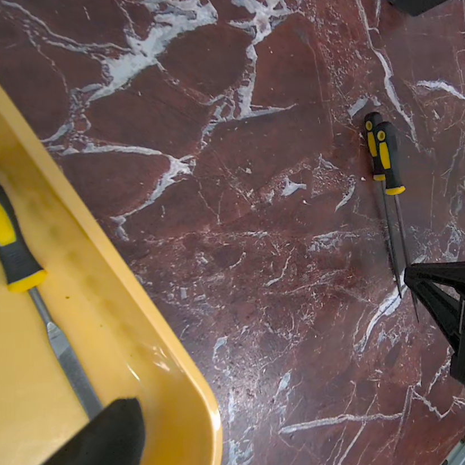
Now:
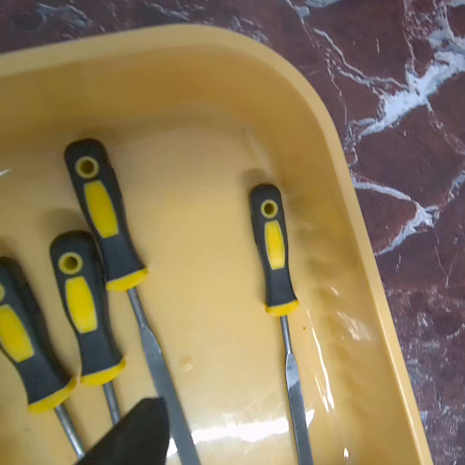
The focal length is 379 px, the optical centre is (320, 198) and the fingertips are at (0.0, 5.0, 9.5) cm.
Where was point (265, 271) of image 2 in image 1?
out of view
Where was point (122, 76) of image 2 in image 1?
out of view
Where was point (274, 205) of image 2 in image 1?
out of view
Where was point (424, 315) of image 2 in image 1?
[202, 254]
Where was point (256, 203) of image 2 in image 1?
out of view
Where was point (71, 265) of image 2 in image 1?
out of view
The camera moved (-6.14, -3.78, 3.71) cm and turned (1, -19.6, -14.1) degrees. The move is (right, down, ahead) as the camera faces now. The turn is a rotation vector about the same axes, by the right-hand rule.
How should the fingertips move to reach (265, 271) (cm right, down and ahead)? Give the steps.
Same point in image 1: out of view, so can't triangulate
Depth ≈ 18.9 cm
Right of the camera ≈ -2.7 cm
Down from the camera ≈ 3.4 cm
Offset = (right, down, depth) - fingertips = (-2.7, 3.4, 18.9) - (0.0, 5.0, 9.5) = (-2.7, -1.6, 9.4) cm
Between the fingers? no
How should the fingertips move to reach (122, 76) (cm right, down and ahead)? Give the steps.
Same point in image 1: out of view, so can't triangulate
Depth ≈ 13.3 cm
Right of the camera ≈ -7.0 cm
Down from the camera ≈ -4.0 cm
Offset = (right, down, depth) - fingertips = (-7.0, -4.0, 13.3) - (0.0, 5.0, 9.5) = (-7.0, -9.0, 3.8) cm
Between the fingers? no
